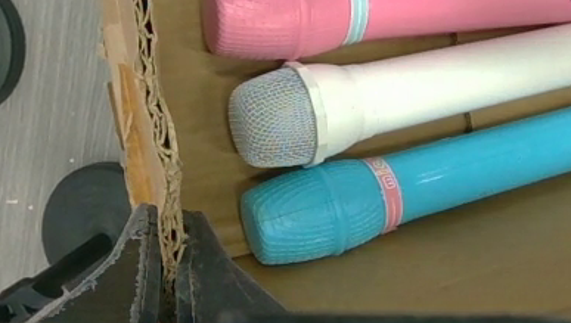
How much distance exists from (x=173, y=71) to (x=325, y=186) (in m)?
0.089

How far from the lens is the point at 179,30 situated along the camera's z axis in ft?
0.969

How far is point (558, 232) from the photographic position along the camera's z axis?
1.026 feet

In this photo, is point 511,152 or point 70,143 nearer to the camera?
point 511,152

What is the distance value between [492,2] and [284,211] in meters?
0.142

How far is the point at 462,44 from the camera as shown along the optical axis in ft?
1.099

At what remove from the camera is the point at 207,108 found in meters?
0.302

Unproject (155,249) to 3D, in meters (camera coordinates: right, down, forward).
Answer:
(-0.023, 0.016, 0.113)

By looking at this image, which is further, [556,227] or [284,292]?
[556,227]

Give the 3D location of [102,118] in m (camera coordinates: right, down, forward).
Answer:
(-0.136, -0.032, 0.460)

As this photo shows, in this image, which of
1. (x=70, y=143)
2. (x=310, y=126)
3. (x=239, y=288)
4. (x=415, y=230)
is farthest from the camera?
(x=70, y=143)

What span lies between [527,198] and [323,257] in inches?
4.49

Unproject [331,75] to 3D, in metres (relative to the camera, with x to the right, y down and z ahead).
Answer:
(0.019, -0.038, 0.289)

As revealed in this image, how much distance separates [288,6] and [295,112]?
46 millimetres

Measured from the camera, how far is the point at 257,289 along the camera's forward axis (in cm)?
9.7

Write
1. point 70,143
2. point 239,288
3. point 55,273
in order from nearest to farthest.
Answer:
point 239,288
point 55,273
point 70,143

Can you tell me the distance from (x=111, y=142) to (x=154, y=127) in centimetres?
35.9

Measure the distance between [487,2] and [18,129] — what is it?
34.6 cm

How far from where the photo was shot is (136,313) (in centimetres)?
8.3

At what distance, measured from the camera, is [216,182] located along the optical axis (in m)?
0.307

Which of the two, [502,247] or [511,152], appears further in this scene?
[511,152]

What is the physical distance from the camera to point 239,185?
1.017 feet

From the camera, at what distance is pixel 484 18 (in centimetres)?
32.2
